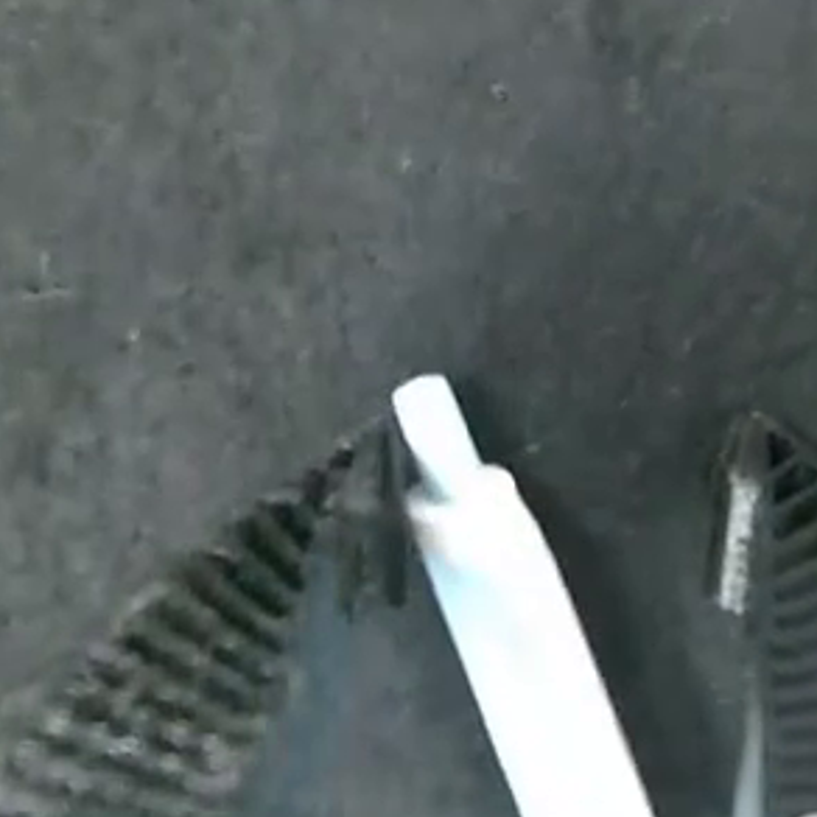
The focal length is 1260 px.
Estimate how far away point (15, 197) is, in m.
0.125
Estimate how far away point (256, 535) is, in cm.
10.8
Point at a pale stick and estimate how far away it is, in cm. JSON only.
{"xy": [527, 723], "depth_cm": 12.2}
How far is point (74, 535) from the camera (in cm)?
12.9
